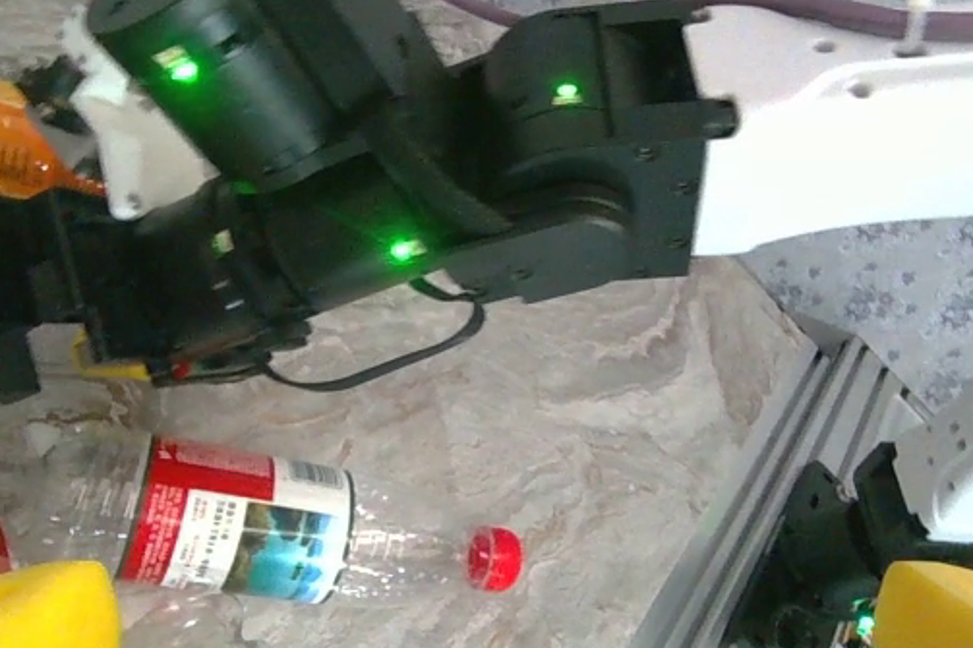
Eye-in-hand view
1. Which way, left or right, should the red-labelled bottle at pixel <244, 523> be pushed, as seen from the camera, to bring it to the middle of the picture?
Right
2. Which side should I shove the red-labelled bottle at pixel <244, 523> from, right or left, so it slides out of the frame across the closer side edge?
Right
